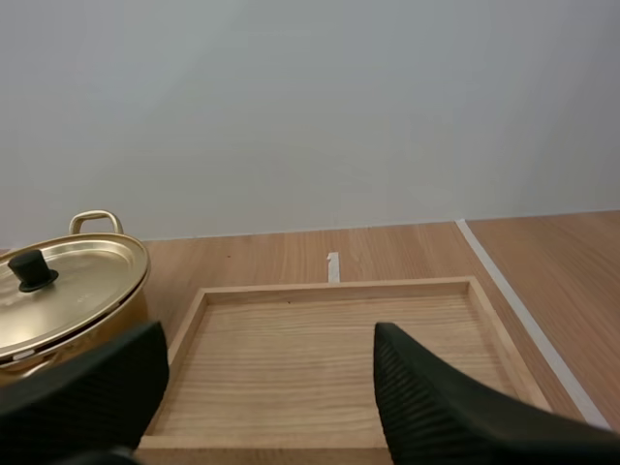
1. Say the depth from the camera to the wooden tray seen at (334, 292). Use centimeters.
Approx. 34.9 centimeters.
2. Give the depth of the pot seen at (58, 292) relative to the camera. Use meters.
Approx. 0.288 meters.
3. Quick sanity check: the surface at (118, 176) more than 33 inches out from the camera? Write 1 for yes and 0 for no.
0
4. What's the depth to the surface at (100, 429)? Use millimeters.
Approx. 81 millimeters.
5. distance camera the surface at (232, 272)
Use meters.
Approx. 0.426 meters.
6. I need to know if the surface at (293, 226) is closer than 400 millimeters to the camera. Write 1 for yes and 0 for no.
0
